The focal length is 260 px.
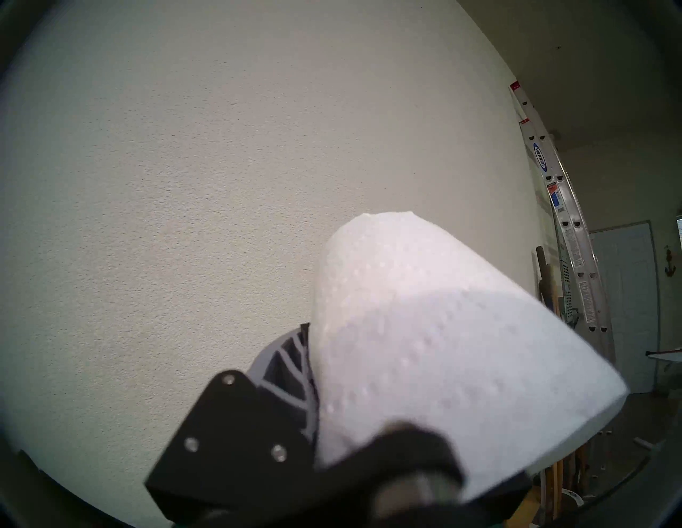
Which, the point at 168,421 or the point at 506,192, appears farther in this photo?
the point at 506,192

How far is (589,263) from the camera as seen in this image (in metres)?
1.21

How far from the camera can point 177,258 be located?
11.75 inches

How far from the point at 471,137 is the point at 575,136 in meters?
3.18

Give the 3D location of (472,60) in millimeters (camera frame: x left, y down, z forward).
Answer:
(-703, -1028, 1163)

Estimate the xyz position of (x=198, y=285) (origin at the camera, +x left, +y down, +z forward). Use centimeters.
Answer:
(17.2, 3.3, 31.1)

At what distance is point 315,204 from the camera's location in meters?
0.44

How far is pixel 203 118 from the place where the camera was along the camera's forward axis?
0.34 meters

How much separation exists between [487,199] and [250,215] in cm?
88.4

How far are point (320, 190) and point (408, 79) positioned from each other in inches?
20.67

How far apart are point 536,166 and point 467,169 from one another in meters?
1.14

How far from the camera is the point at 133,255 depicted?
270 mm

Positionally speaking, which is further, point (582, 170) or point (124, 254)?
point (582, 170)

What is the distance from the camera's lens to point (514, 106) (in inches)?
62.76

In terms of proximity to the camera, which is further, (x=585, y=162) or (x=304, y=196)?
(x=585, y=162)

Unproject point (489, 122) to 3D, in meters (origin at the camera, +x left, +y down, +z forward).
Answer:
(-0.713, -0.635, 1.108)

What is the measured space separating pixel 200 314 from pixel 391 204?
424 millimetres

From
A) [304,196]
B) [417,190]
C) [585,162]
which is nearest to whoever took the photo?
[304,196]

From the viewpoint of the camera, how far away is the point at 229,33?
37.1 cm

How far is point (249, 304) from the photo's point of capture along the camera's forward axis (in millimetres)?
346

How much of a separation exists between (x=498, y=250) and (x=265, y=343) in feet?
2.96

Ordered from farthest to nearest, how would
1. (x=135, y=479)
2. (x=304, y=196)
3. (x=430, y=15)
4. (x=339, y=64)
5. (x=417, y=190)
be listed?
(x=430, y=15), (x=417, y=190), (x=339, y=64), (x=304, y=196), (x=135, y=479)

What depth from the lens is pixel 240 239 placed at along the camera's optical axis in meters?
0.35
